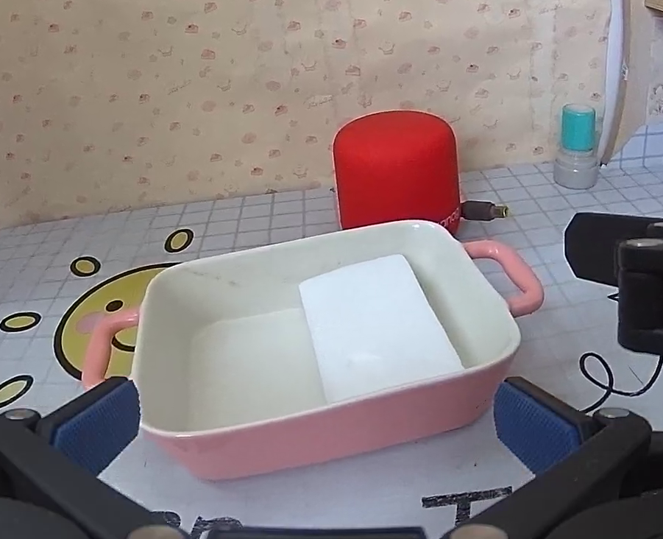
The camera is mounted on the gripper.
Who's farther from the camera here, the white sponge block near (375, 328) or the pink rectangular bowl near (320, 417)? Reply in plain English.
From the camera's viewpoint, the farther of the white sponge block near (375, 328) and the pink rectangular bowl near (320, 417) is the white sponge block.
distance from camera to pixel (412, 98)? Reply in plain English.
The camera sees pixel (412, 98) at a depth of 40.7 cm.
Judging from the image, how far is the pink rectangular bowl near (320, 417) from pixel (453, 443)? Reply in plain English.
The actual distance between the pink rectangular bowl near (320, 417) and pixel (453, 443) is close to 6.7 cm.
